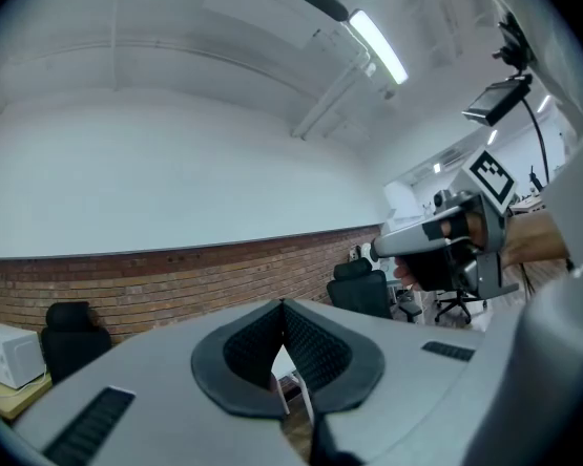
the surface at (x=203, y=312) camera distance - 88.9 centimetres.
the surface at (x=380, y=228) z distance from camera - 282.4 centimetres.
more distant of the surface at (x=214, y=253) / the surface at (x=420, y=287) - The surface at (x=214, y=253).
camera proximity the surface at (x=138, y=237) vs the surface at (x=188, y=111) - The surface at (x=138, y=237).
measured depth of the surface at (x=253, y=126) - 147.7 centimetres.
